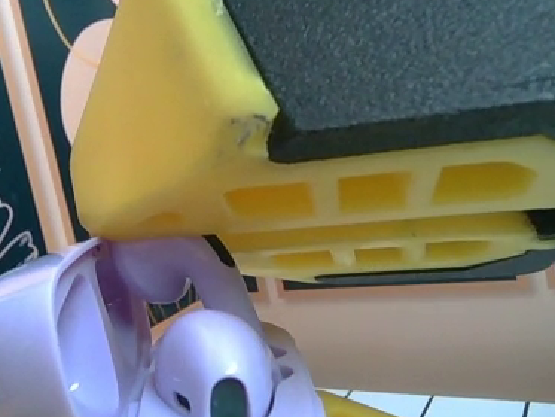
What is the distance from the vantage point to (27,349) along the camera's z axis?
0.197 ft

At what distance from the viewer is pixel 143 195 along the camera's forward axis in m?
0.07

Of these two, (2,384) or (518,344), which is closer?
(2,384)

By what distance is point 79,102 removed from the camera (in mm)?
709

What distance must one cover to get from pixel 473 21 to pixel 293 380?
0.146ft

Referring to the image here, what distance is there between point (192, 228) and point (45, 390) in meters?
0.03

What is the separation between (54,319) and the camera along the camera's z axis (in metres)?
0.06

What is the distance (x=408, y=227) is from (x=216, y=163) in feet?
0.12

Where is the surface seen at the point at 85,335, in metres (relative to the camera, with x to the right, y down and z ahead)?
(-0.022, 0.014, 0.065)

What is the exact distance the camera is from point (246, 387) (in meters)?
0.06

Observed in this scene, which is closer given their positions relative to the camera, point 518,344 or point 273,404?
point 273,404

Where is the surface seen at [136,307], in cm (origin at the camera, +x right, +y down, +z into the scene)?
(-2.1, 1.4, 8.5)

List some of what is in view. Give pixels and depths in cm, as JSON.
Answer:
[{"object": "seated bud", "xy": [215, 368], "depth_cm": 6.3}]

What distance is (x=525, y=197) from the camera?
0.220ft

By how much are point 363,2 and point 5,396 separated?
0.06 meters

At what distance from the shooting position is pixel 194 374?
6.3 cm

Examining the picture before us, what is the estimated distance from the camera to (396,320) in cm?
78.2

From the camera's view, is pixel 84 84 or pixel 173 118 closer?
pixel 173 118
